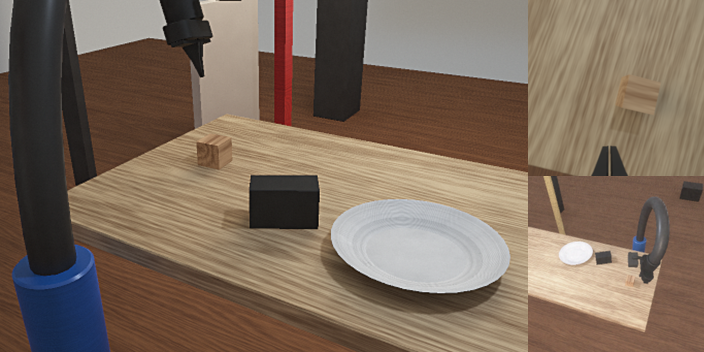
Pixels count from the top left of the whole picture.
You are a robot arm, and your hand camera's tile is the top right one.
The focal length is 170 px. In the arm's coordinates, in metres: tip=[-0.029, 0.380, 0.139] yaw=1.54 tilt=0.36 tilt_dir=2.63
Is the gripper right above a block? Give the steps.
Block: at (638, 94)
Going straight down, the gripper lands at: (593, 119)
Gap right in the picture ≈ 0.054 m
Gap up in the picture ≈ 0.037 m
Picture right, in the arm's axes = (cos(yaw), sin(yaw)) = (cos(1.54), sin(1.54)) = (0.031, 1.000)
Picture up, in the arm's axes = (-sin(yaw), cos(yaw)) = (-1.000, 0.031)
Move = gap right · picture right + gap up · picture up = 0.054 · (0.031, 1.000) + 0.037 · (-1.000, 0.031) = (-0.035, 0.055) m
New position = tip + move = (-0.029, 0.380) + (-0.035, 0.055) = (-0.064, 0.435) m
Distance to move = √((-0.035)² + 0.055²) = 0.065 m
Lined up (within 0.02 m)? 0.065 ≥ 0.02, so no
